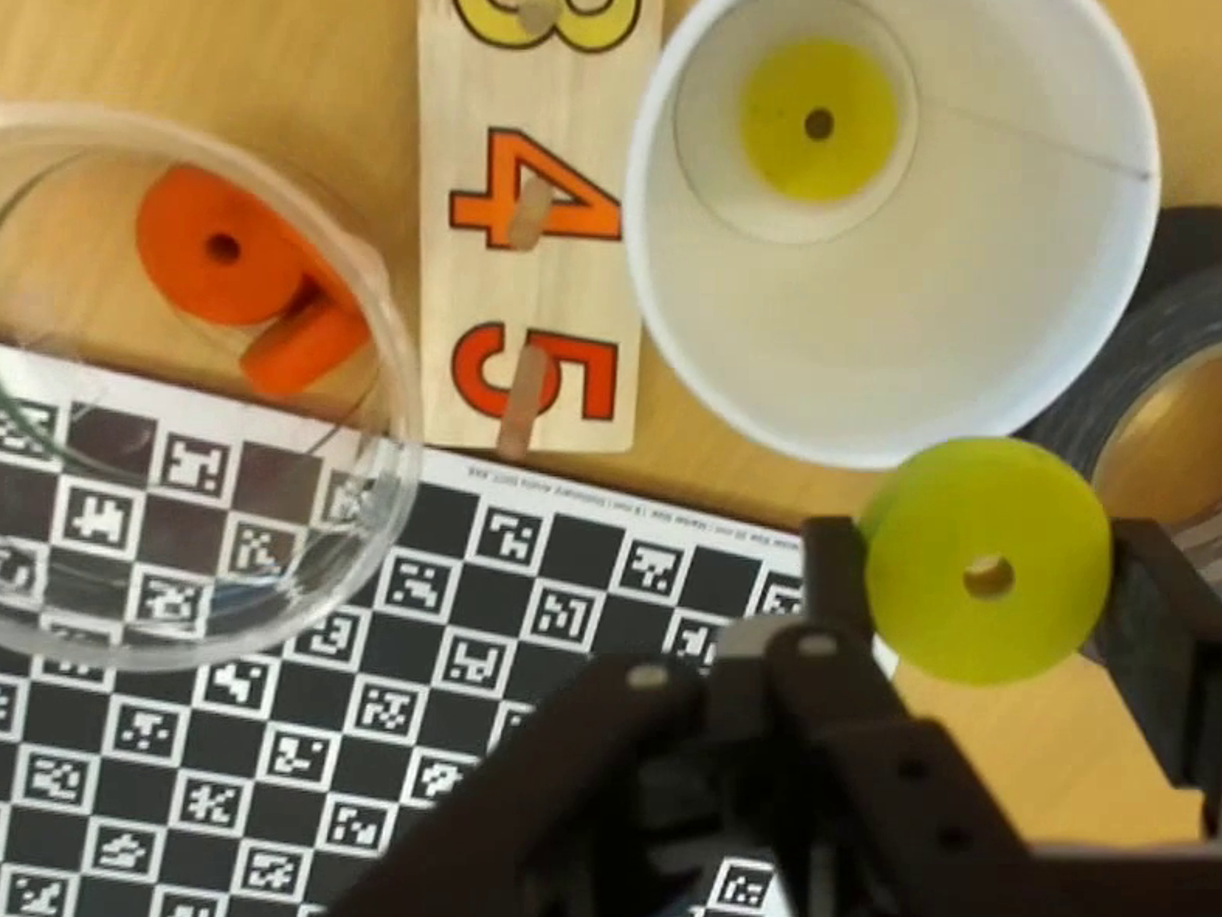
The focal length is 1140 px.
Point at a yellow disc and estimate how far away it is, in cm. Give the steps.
Pixel: (783, 152)
Opposite edges: (819, 38), (819, 204)
Size in pixels = 204 - 38 = 166 px
Actual size ≈ 3.9 cm
Depth = focal length × actual size / size in pixels = 1140 × 3.9 / 166 = 26.8 cm
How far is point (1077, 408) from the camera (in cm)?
27.0
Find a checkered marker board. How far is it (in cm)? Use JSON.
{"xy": [152, 802], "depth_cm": 31.7}
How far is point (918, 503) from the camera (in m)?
0.165
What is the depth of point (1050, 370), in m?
0.201
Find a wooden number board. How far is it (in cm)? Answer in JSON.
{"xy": [557, 292], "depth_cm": 27.8}
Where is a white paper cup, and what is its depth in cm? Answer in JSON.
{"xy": [1007, 228], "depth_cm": 23.2}
